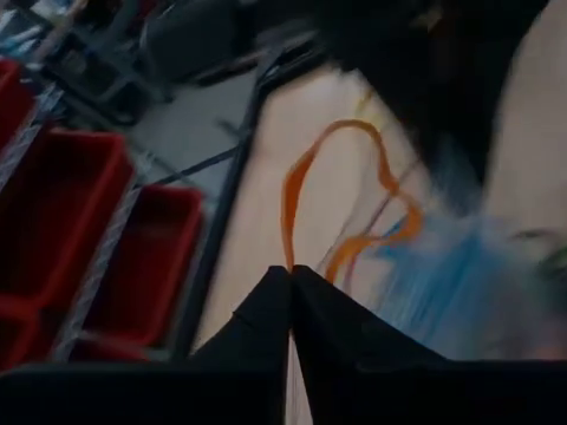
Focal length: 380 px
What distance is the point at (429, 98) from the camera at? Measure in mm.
Roughly 126 millimetres.
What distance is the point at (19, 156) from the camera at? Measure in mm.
Roughly 934 millimetres.
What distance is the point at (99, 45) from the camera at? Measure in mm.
Roughly 2987 millimetres.
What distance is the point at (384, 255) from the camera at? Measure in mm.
Roughly 352 millimetres.
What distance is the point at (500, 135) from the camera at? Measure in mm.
Roughly 340 millimetres.
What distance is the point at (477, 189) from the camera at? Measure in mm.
Roughly 137 millimetres.
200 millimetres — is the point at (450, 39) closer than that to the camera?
Yes.
